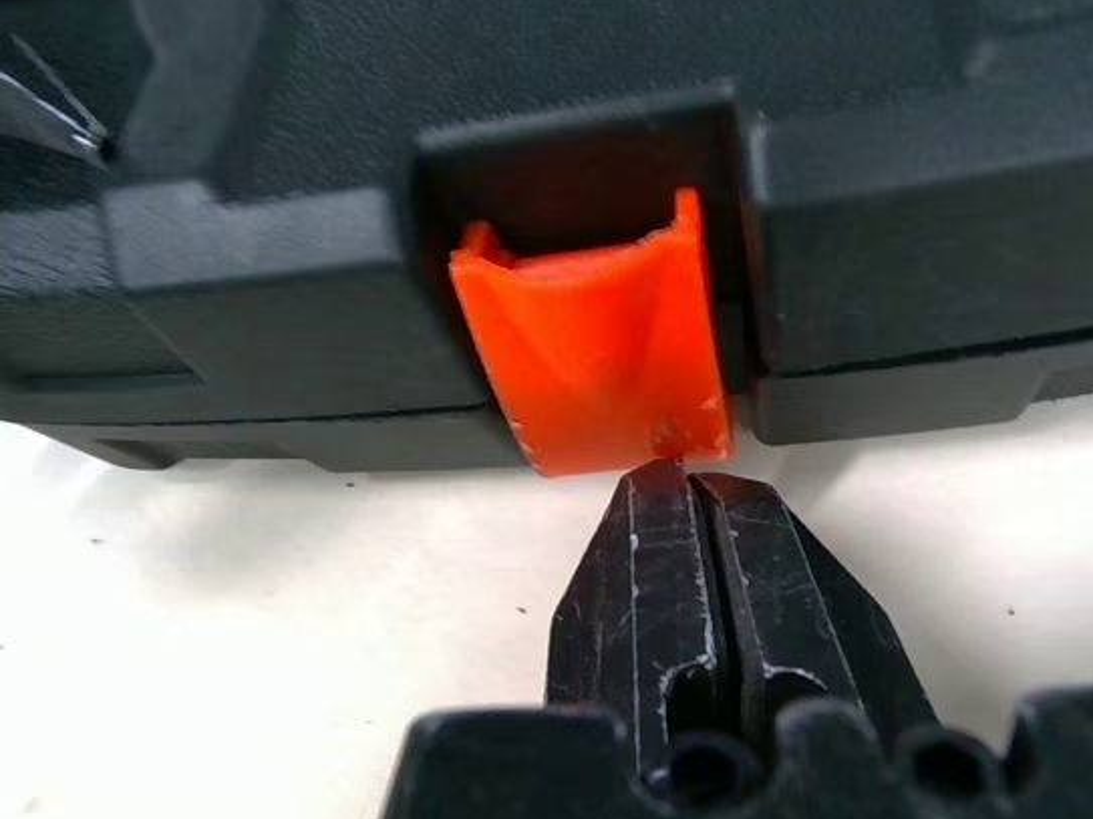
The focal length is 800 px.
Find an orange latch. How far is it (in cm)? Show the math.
Pixel: (594, 355)
Endpoints: (478, 355), (715, 321)
Size in pixels = sqrt((715 - 478)^2 + (355 - 321)^2) = 239 px
Real size: about 2.7 cm
Distance from the camera = focal length * real size / size in pixels = 800 * 2.7 / 239 = 9.0 cm
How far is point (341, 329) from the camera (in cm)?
8.8
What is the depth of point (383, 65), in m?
0.086
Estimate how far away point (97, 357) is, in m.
0.102
